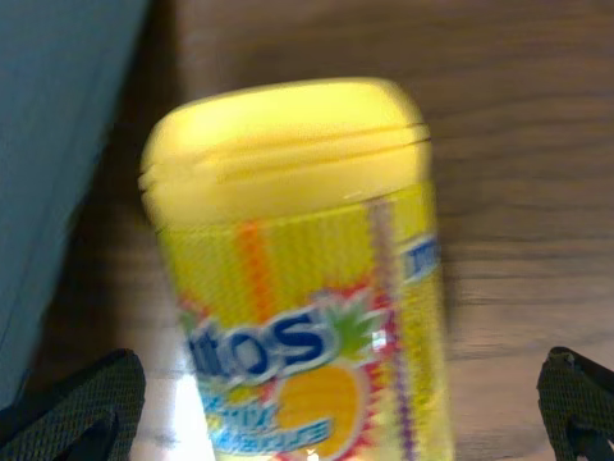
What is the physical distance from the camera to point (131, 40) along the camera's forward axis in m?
0.117

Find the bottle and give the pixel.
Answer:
(302, 258)

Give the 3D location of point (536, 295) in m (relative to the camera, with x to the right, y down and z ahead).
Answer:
(0.073, 0.021, 0.127)

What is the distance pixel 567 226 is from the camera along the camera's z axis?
12.2 cm

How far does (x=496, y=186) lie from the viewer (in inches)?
4.78

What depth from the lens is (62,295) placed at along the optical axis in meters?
0.137

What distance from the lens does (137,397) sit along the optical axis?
9.7cm

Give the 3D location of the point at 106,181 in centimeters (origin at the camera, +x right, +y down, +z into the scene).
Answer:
(-6.0, -1.5, 12.9)

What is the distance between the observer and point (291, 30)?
11.7 centimetres

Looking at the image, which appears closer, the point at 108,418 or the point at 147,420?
the point at 108,418

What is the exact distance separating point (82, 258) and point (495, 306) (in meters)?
0.131

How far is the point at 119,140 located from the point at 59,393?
0.251 ft

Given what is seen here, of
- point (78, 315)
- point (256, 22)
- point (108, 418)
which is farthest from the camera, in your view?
point (78, 315)

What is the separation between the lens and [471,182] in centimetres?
12.2

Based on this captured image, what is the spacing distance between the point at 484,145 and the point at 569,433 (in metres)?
0.077

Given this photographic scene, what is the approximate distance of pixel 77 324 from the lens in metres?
0.139

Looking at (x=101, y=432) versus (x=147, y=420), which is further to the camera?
(x=147, y=420)
